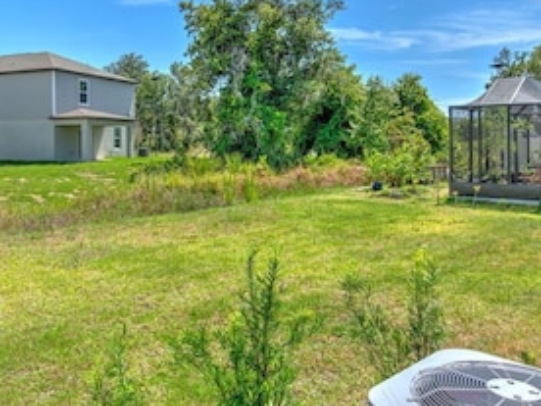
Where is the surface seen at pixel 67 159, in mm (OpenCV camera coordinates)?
(-10023, -2137, 25548)

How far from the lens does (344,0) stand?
20.5m

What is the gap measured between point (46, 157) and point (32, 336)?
22.5m

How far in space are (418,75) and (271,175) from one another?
589 inches

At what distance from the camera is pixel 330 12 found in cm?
2032

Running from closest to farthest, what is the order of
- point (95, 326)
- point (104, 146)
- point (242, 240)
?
1. point (95, 326)
2. point (242, 240)
3. point (104, 146)

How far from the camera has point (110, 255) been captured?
23.1 ft

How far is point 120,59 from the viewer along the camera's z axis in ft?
173

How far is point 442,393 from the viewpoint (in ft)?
5.76

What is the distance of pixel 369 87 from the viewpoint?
73.2 feet

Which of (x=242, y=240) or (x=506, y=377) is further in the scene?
(x=242, y=240)

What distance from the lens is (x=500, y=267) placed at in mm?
6774

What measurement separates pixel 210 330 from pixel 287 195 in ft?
32.5

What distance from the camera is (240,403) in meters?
2.45

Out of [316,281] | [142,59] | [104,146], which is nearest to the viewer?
[316,281]

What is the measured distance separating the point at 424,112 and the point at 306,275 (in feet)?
68.2

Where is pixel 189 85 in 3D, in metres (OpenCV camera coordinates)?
(-3.39, -4.82, 21.45)

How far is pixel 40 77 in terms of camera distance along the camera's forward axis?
2432 cm

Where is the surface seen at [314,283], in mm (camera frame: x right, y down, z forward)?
(438, 840, 6033)

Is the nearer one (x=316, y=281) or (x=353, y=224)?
(x=316, y=281)

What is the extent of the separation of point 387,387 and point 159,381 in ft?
7.02

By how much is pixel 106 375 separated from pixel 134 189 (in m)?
10.3
